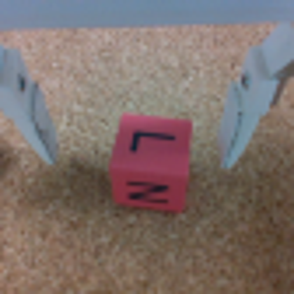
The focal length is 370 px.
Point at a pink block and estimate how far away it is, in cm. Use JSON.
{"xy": [148, 166], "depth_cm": 16.1}
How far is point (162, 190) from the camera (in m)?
0.170
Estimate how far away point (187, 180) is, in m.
0.161
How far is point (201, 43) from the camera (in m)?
0.272
